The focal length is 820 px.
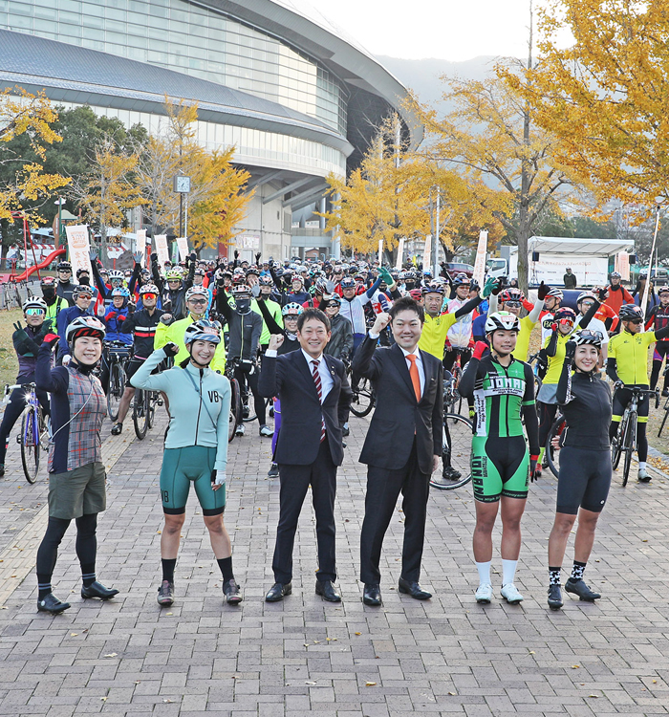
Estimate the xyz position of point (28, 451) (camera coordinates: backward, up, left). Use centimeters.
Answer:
(-933, -105, 347)

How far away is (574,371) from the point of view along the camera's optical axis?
6.26 m

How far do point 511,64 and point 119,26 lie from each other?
2457 inches

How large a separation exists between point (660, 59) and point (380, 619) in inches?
455

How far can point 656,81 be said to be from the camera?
13336mm

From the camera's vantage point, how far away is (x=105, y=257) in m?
42.4

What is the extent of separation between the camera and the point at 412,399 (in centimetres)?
583

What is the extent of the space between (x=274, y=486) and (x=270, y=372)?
3.60 metres

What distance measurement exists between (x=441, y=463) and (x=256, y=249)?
71.4 metres

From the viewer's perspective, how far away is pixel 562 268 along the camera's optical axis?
4041cm

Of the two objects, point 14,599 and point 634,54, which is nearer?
point 14,599

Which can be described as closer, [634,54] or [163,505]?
[163,505]

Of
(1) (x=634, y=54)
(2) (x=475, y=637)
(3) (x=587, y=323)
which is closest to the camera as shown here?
(2) (x=475, y=637)

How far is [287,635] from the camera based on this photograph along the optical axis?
530 centimetres

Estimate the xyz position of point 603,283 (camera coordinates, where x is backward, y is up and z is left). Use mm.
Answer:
(-39938, 3636, -13038)

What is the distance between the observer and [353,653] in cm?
504

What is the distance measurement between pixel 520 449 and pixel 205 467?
220cm

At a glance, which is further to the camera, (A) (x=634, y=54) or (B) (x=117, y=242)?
(B) (x=117, y=242)

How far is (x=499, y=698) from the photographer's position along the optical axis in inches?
178

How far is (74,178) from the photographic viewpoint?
47.3m

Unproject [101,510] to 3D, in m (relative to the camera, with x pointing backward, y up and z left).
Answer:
(-5.85, -1.07, 1.65)

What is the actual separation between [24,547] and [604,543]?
5.05 m

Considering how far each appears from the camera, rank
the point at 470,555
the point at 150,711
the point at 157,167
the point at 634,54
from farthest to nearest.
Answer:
the point at 157,167 → the point at 634,54 → the point at 470,555 → the point at 150,711
